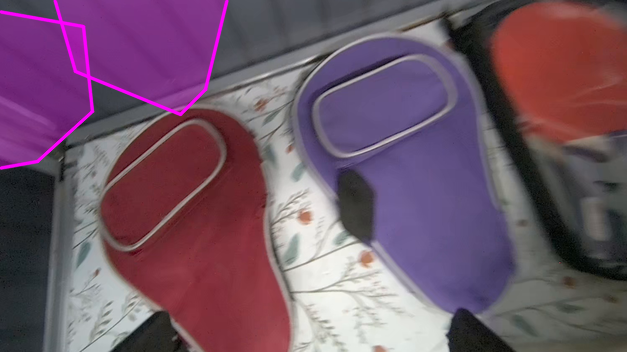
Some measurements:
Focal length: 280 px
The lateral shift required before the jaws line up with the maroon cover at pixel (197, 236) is 4.3 inches to the left.
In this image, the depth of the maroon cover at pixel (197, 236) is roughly 10.9 inches.
